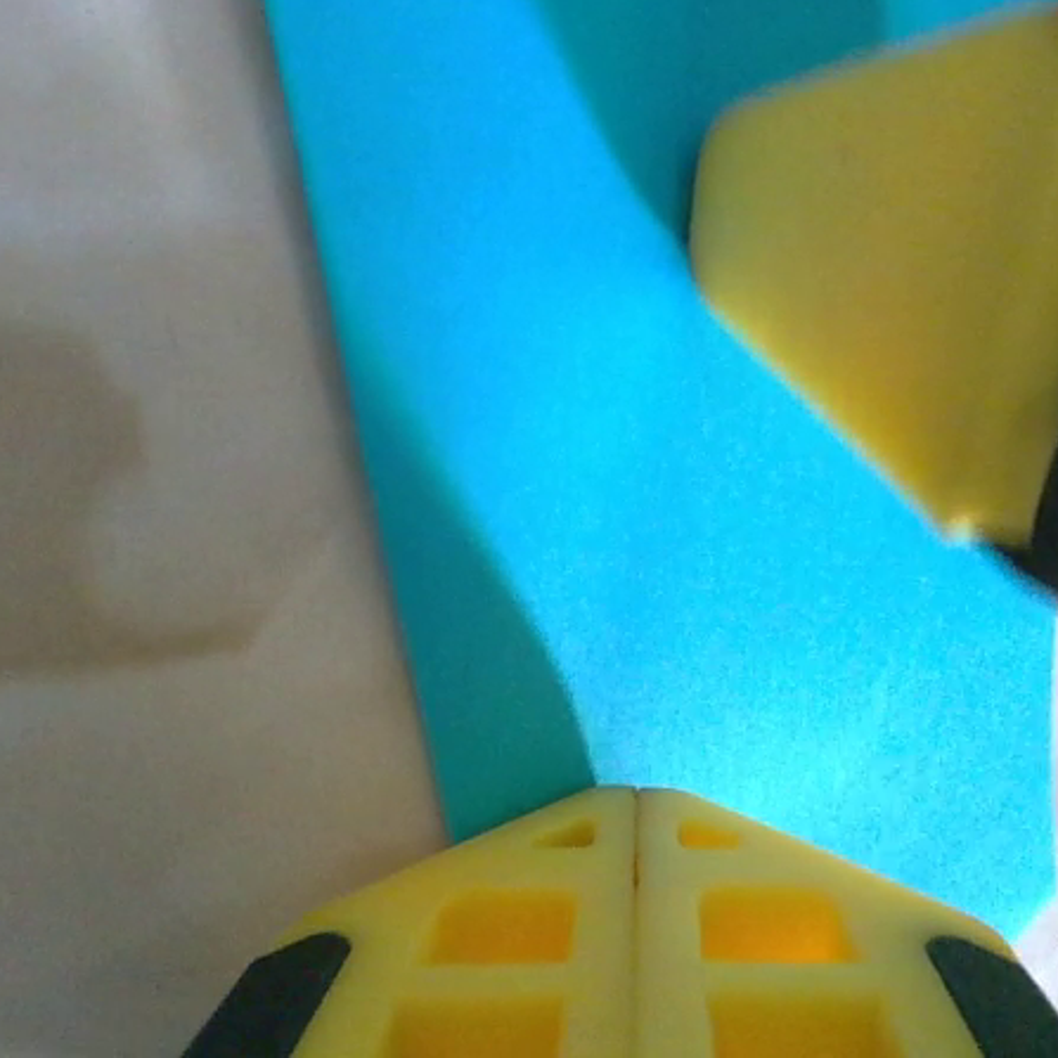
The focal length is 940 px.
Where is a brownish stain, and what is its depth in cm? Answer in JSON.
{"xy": [10, 429], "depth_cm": 5.6}
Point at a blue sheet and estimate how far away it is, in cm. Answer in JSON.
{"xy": [661, 585], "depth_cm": 8.9}
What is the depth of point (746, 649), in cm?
9.8
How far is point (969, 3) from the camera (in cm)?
9.8
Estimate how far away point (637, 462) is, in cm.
8.4
